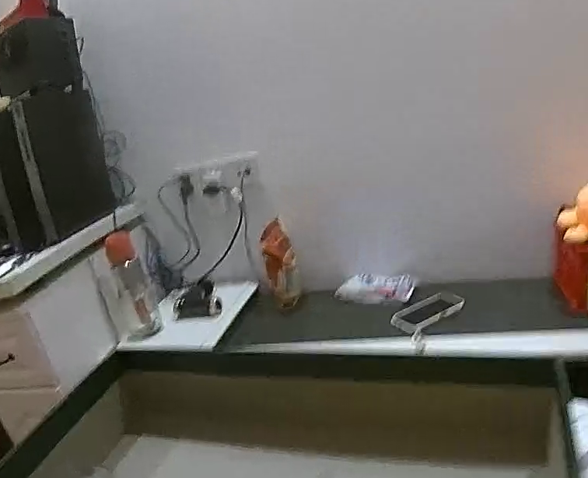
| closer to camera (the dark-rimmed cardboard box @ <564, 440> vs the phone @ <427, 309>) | the dark-rimmed cardboard box |
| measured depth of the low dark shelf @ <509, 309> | 0.99 metres |
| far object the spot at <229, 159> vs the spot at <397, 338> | the spot at <229, 159> |
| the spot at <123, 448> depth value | 0.28 metres |
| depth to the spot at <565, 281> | 0.99 metres |
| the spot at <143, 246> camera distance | 1.29 metres |
